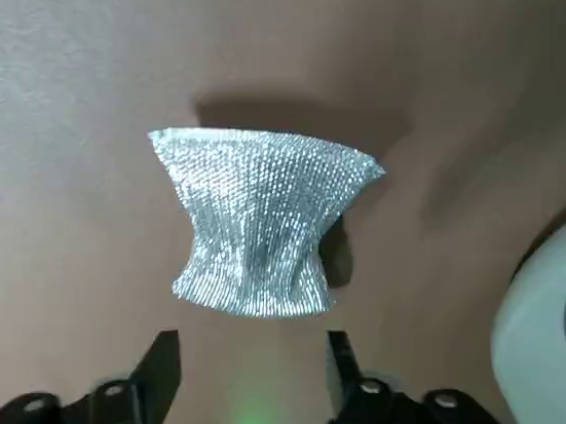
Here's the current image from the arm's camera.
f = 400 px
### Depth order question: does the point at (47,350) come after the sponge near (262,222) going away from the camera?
yep

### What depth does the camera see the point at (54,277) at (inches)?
9 in

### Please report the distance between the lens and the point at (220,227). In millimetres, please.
163 mm

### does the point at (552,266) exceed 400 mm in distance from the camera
nope

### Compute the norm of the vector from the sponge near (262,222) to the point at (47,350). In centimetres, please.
22 cm

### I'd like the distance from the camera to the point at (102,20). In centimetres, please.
15 cm

